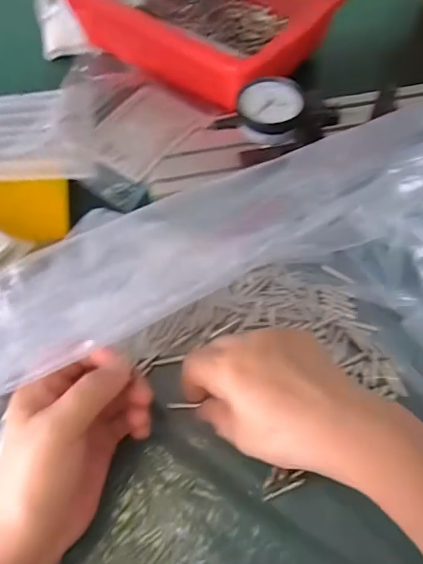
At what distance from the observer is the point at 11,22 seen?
820 mm

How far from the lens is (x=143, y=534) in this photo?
28.5 centimetres

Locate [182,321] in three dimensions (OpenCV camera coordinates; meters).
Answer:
(-0.024, 0.032, 0.358)

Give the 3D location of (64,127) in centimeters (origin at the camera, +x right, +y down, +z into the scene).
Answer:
(-14.5, -15.3, 42.8)

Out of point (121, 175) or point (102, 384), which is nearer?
point (102, 384)

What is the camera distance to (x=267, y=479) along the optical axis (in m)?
0.298

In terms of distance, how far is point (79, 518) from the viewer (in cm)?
25.9

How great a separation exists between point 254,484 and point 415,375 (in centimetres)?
14.3

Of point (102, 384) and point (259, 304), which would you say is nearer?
point (102, 384)

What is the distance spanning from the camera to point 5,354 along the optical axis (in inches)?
11.68

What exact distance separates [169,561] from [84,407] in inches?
4.78

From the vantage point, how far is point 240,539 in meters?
0.281

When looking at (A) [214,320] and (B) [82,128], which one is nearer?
(A) [214,320]

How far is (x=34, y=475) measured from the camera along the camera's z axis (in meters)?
0.231

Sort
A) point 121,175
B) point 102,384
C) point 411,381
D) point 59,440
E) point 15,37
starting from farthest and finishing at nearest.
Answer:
1. point 15,37
2. point 121,175
3. point 411,381
4. point 102,384
5. point 59,440

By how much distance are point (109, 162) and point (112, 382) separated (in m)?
0.238

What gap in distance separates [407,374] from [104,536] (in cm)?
24.3

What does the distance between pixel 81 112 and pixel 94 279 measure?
206mm

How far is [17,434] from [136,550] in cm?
11.1

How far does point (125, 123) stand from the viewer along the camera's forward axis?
441 millimetres

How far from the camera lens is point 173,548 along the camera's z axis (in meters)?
0.283

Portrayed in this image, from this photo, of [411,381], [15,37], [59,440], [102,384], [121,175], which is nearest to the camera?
[59,440]

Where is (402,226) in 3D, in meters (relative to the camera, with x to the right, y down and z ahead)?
(0.123, -0.036, 0.280)
